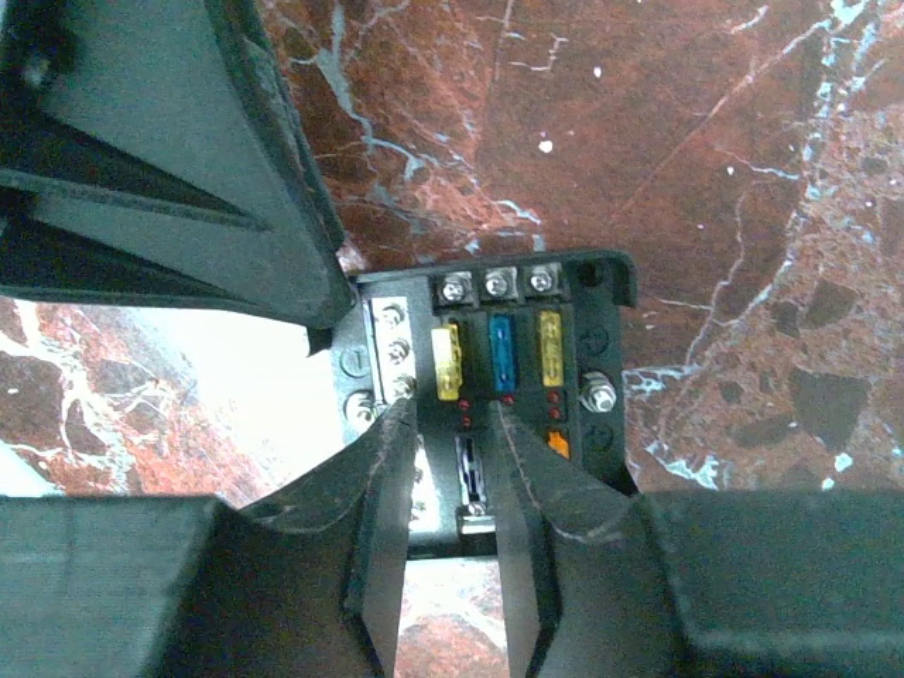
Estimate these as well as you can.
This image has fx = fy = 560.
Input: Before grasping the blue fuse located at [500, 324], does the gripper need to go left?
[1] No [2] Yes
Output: [1]
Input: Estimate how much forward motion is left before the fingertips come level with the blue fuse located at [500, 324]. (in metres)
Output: 0.018 metres.
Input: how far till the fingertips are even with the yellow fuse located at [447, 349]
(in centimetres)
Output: 1.2 centimetres.
